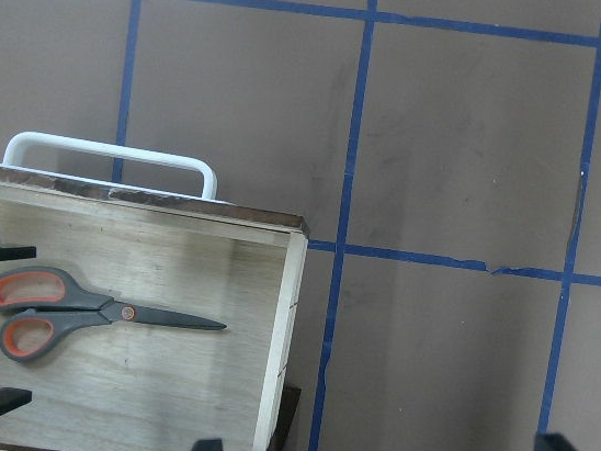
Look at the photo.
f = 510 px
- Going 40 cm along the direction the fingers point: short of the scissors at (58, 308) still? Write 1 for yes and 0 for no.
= 0
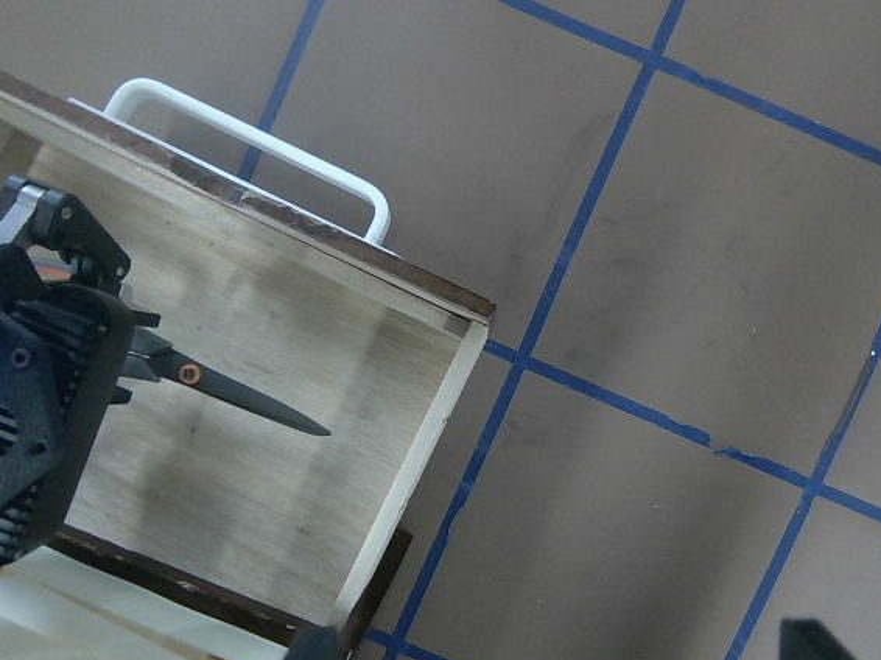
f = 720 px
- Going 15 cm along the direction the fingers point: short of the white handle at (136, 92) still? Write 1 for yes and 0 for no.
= 1
